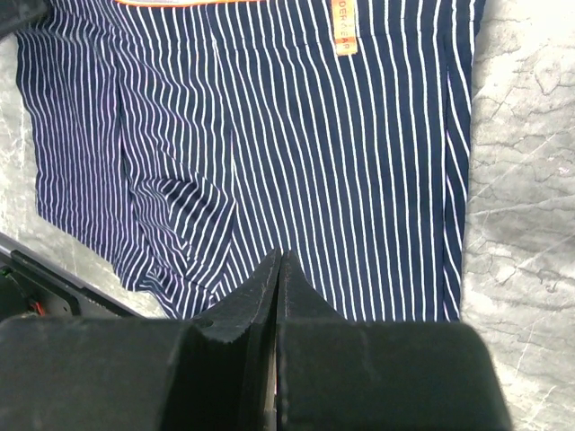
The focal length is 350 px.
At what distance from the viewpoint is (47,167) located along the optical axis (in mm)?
326

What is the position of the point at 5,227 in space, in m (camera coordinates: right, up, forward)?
(-0.343, -0.017, 0.415)

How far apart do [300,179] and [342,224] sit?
0.036 meters

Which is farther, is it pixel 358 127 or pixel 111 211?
pixel 111 211

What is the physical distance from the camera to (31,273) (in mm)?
420

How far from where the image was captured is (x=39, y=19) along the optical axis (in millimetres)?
252

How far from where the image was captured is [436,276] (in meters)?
0.195

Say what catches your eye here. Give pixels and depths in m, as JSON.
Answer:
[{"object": "orange label", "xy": [344, 31], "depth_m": 0.168}]

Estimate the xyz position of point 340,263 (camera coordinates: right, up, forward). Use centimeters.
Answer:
(2.8, -3.1, 22.1)

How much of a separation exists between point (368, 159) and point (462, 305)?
0.322 feet

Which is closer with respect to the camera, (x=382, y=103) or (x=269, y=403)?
(x=269, y=403)

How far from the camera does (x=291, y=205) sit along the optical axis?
22.0 centimetres

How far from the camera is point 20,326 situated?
3.4cm

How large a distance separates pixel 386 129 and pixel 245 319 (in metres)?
0.132

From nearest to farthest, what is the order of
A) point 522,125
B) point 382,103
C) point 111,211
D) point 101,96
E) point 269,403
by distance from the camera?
point 269,403
point 522,125
point 382,103
point 101,96
point 111,211

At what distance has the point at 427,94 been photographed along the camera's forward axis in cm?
16.2

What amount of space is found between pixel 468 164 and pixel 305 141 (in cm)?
8.5

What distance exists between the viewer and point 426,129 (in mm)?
168
